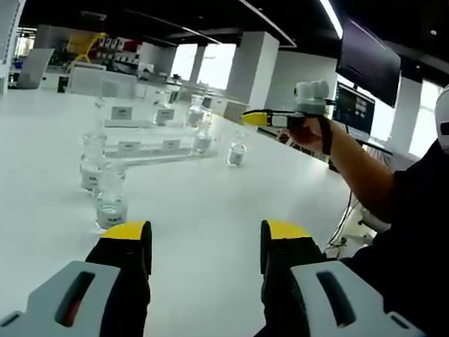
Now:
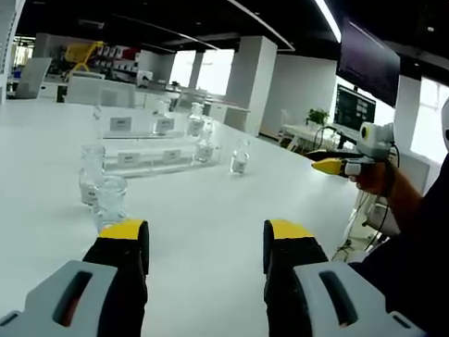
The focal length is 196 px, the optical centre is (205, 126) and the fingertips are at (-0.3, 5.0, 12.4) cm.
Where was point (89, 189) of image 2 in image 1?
[90, 174]
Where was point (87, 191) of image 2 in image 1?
[88, 176]
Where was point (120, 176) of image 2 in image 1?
[120, 162]
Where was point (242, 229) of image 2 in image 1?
[238, 219]
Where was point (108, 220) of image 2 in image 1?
[108, 204]
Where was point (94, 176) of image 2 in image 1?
[95, 161]
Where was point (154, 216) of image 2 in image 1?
[152, 203]
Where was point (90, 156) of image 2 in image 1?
[91, 142]
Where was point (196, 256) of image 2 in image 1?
[194, 244]
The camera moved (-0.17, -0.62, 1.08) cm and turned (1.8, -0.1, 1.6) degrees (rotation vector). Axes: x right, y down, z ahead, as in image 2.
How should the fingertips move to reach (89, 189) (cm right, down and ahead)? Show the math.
In image 1: (90, 174)
Lens distortion: too large to triangulate
Estimated depth: about 23.4 cm
Right of the camera: about -16.6 cm
Down from the camera: about 9.0 cm
From the fingertips = (right, down, depth) - fingertips = (-16.6, 9.0, 23.4) - (-0.3, 5.0, 12.4) = (-16.3, 4.0, 11.0) cm
Would the fingertips close on that exact spot? no
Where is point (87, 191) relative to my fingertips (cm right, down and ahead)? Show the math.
In image 1: (88, 176)
Lens distortion: too large to triangulate
Estimated depth: about 23.4 cm
Right of the camera: about -17.0 cm
Down from the camera: about 9.3 cm
From the fingertips = (right, down, depth) - fingertips = (-17.0, 9.3, 23.4) - (-0.3, 5.0, 12.4) = (-16.7, 4.3, 11.0) cm
Would the fingertips close on that exact spot? no
